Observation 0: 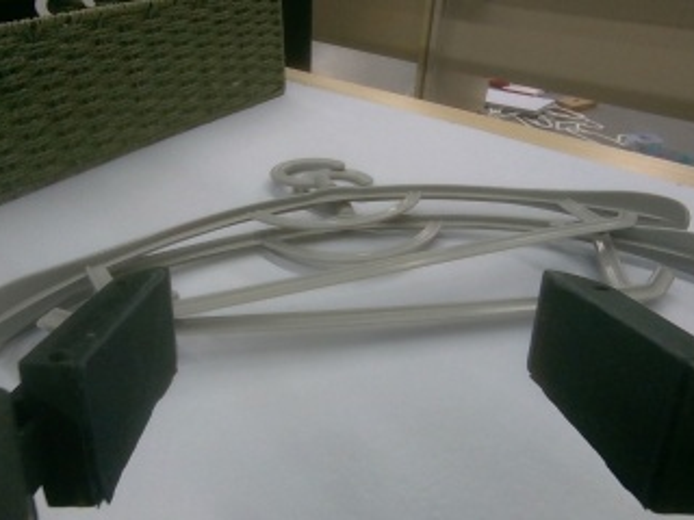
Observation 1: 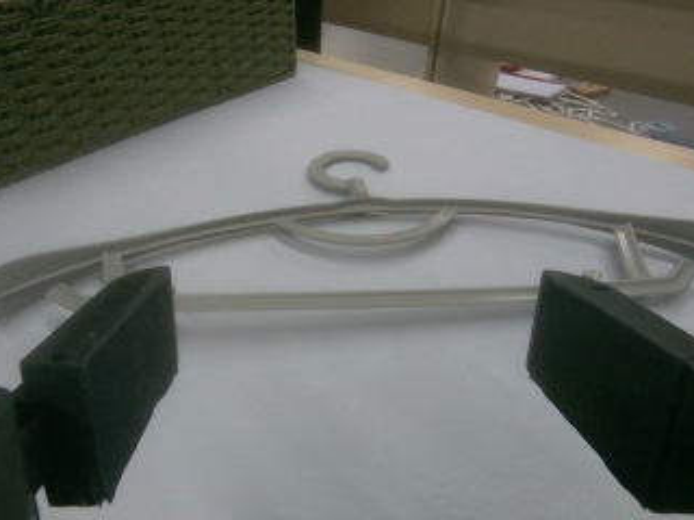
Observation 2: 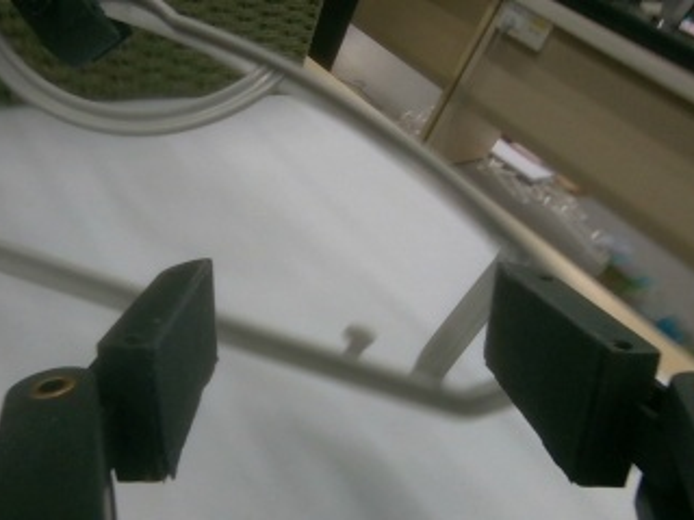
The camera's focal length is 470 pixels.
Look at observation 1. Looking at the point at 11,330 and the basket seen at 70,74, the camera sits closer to the point at 11,330.
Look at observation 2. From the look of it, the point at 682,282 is 2028mm from the camera.
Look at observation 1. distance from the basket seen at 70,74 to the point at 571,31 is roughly 1565mm
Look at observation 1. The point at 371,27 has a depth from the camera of 1884mm.
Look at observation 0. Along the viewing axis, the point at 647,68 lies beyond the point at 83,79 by 1073mm.
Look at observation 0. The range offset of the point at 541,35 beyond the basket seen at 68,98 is 1182mm.
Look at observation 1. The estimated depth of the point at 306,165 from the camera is 374mm.
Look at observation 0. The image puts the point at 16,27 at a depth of 308mm.
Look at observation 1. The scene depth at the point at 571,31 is 1496mm.
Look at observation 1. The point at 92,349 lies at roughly 64mm from the camera.
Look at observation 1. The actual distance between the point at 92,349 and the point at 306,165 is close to 323mm.
